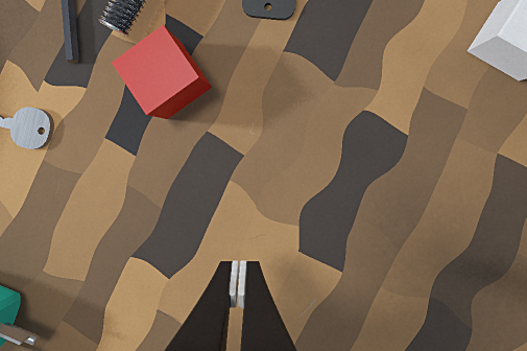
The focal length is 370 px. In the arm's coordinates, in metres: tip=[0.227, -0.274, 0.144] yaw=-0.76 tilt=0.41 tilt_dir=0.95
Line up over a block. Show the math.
Block: pixel (161, 74)
Spot straight below the gripper: (254, 229)
Error right in the picture ≈ -0.039 m
Error up in the picture ≈ 0.076 m
Picture right, in the arm's axes = (cos(yaw), sin(yaw)) = (cos(-0.76), sin(-0.76)) = (0.725, -0.689)
Picture up, in the arm's axes = (-sin(yaw), cos(yaw)) = (0.689, 0.725)
Move = error right · picture right + error up · picture up = -0.039 · (0.725, -0.689) + 0.076 · (0.689, 0.725) = (0.024, 0.082) m
New position = tip + move = (0.227, -0.274) + (0.024, 0.082) = (0.251, -0.192) m
Distance to move = √(0.024² + 0.082²) = 0.085 m
Lined up before moving (within 0.02 m)? 0.085 ≥ 0.02, so no
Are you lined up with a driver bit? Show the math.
Driver bit: pixel (67, 1)
Spot straight below the gripper: (254, 229)
Error right in the picture ≈ -0.097 m
Error up in the picture ≈ 0.121 m
Picture right, in the arm's axes = (cos(yaw), sin(yaw)) = (cos(-0.76), sin(-0.76)) = (0.725, -0.689)
Picture up, in the arm's axes = (-sin(yaw), cos(yaw)) = (0.689, 0.725)
Move = error right · picture right + error up · picture up = -0.097 · (0.725, -0.689) + 0.121 · (0.689, 0.725) = (0.013, 0.155) m
New position = tip + move = (0.227, -0.274) + (0.013, 0.155) = (0.240, -0.119) m
Distance to move = √(0.013² + 0.155²) = 0.156 m
Lined up (within 0.02 m)? 0.156 ≥ 0.02, so no
